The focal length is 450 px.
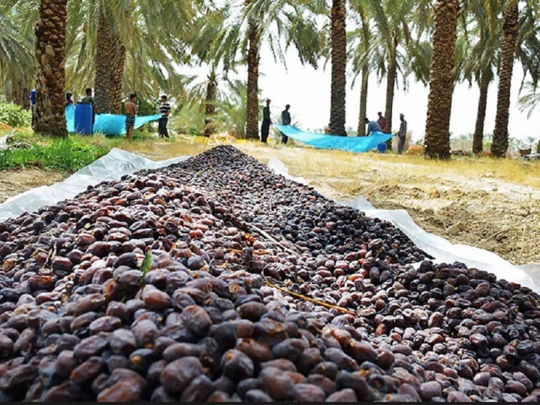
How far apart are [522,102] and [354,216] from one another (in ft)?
119

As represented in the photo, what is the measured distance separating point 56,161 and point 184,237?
372cm

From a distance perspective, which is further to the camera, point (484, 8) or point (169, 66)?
point (169, 66)

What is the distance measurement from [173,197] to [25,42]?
13.9m

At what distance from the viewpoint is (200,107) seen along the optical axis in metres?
21.9

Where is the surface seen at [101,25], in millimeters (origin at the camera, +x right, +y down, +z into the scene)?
(-3929, -4103, 10412)

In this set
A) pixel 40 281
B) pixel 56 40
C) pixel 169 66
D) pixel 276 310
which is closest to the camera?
pixel 276 310

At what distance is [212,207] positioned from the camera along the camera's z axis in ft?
8.87

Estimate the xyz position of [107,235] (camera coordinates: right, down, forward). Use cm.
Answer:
(-65, 13, 179)

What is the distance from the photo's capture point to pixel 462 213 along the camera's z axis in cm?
401

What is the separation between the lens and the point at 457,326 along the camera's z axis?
1799 millimetres

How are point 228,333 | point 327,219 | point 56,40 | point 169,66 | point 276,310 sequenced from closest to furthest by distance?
point 228,333, point 276,310, point 327,219, point 56,40, point 169,66

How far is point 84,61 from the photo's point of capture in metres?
17.4

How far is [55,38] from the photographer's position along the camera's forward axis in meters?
7.28

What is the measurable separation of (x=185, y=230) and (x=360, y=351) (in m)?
1.11

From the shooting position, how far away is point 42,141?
670 centimetres

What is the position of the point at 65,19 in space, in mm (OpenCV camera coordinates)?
(-3399, -3048, 7449)

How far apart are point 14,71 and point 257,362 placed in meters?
16.3

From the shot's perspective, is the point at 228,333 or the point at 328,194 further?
the point at 328,194

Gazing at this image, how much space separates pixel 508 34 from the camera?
39.2 feet

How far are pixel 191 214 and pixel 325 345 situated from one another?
1397mm

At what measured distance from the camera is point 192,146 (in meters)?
9.66

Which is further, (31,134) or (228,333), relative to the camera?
(31,134)
